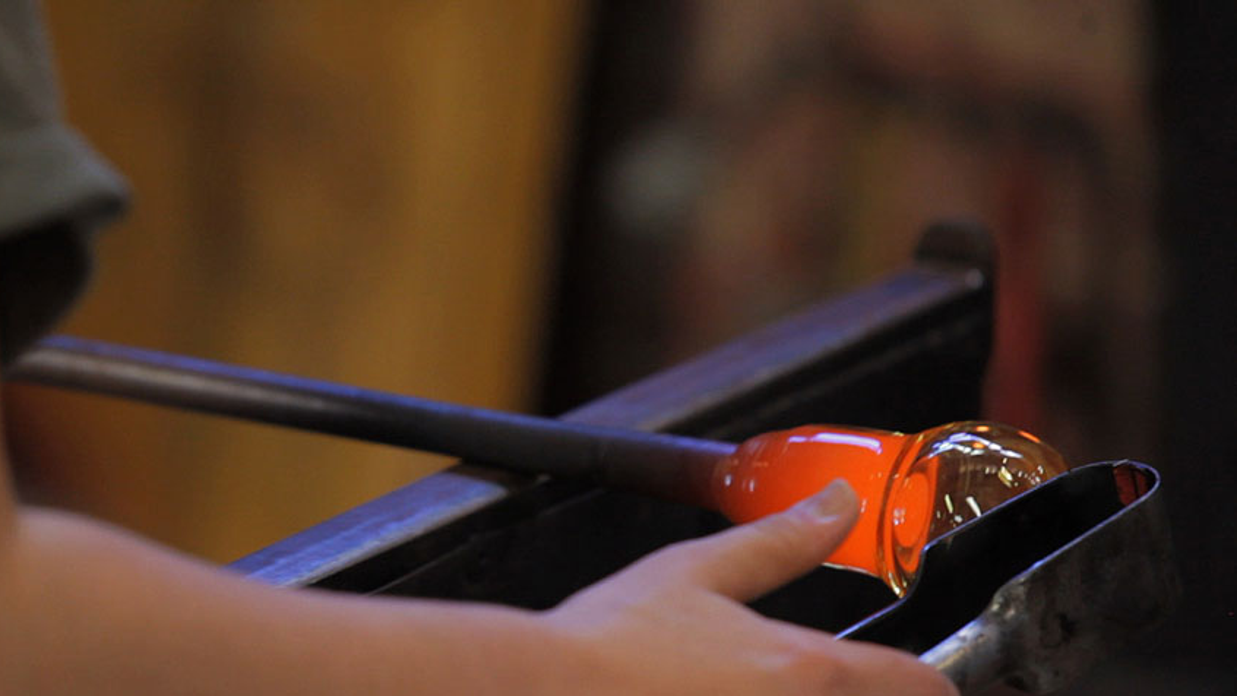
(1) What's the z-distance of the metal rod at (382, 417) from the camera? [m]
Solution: 1.120
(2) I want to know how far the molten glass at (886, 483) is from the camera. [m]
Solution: 0.922
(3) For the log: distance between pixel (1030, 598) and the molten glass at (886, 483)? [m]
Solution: 0.081
